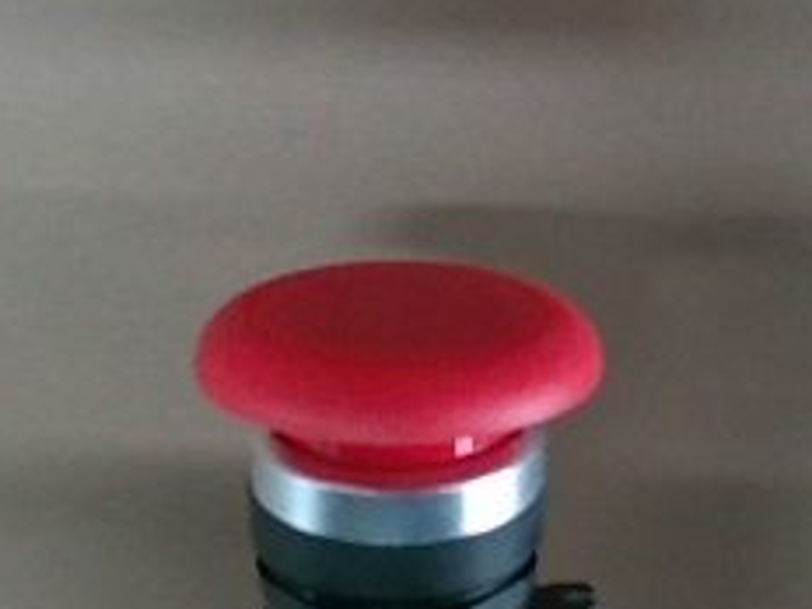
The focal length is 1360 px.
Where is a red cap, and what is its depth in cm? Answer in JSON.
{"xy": [390, 365], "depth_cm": 12.0}
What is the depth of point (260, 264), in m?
0.180
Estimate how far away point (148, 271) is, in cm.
18.1
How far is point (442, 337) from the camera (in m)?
0.126
